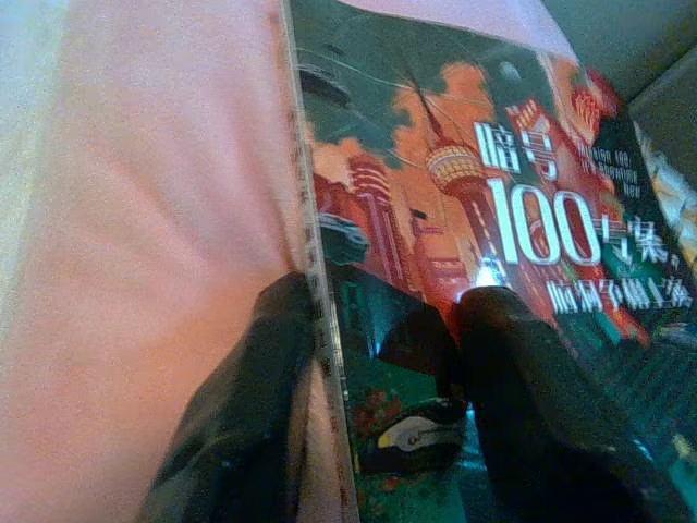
| camera depth of point column 247, row 129 | 11.4 centimeters |
| point column 219, row 181 depth estimate | 10.8 centimeters |
| point column 312, row 247–point column 640, row 321 distance | 10.3 centimeters |
| camera depth of point column 361, row 405 | 8.6 centimeters |
| range point column 361, row 405 to point column 247, row 129 | 7.5 centimeters |
| point column 419, row 477 or point column 652, row 421 in front | point column 419, row 477 |
| farther from camera (point column 312, row 247 vs point column 640, row 321) | point column 640, row 321 |
